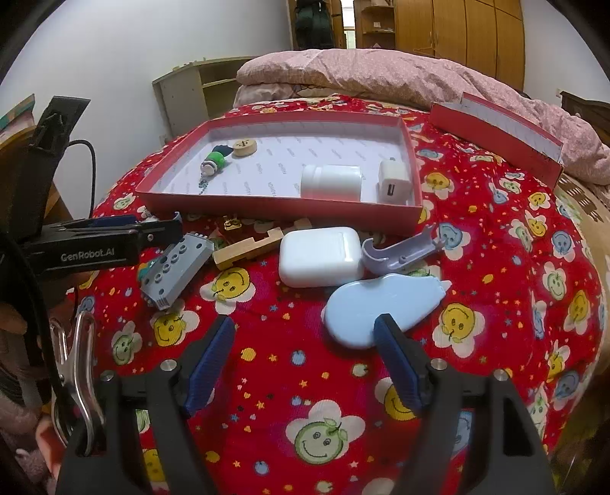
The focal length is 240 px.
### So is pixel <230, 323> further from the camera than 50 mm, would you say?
Yes

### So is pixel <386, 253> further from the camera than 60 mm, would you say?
Yes

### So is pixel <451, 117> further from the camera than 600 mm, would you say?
No

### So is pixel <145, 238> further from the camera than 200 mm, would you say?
No

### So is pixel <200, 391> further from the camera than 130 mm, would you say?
No

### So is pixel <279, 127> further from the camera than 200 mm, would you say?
Yes

